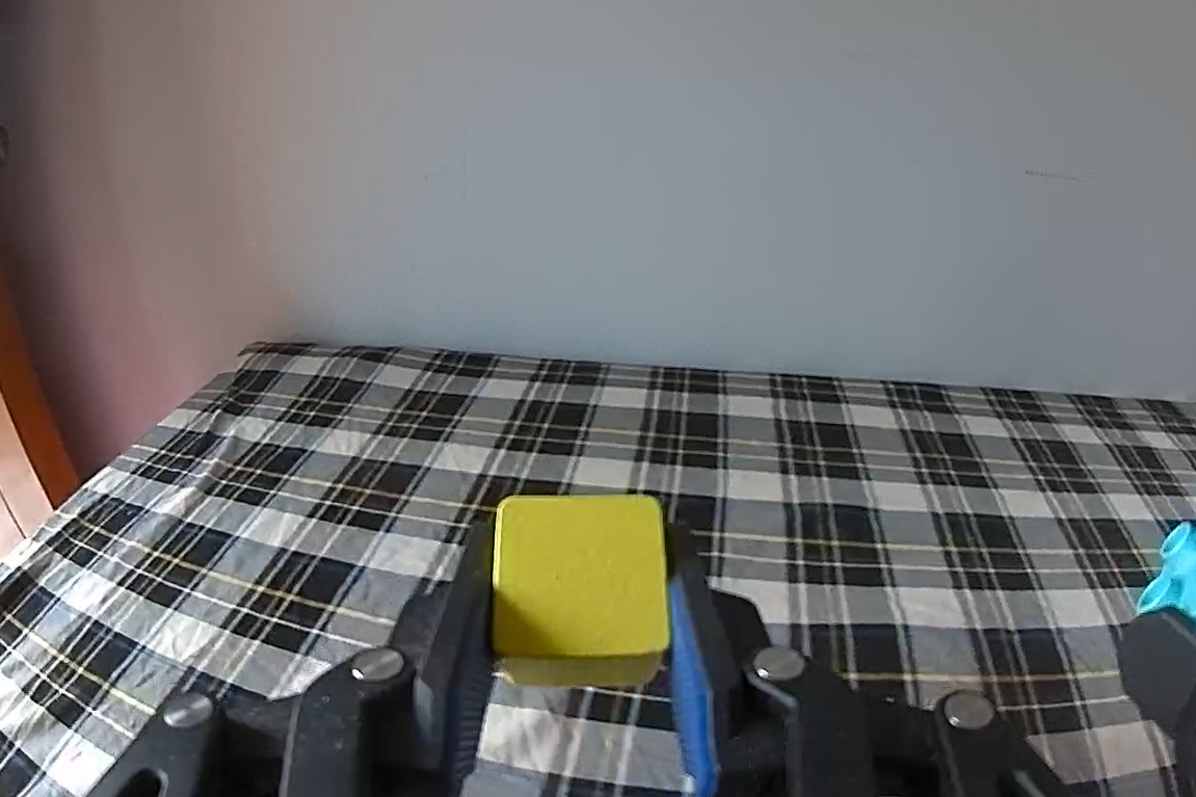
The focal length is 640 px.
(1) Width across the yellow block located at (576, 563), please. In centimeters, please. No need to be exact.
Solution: I'd estimate 3cm.
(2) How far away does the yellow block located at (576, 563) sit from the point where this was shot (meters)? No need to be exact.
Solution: The yellow block located at (576, 563) sits about 0.10m away.
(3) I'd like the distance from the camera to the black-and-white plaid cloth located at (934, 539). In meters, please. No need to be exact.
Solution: It's 0.23m away.
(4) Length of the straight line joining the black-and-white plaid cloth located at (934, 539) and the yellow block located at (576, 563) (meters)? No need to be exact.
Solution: Best guess: 0.20m.
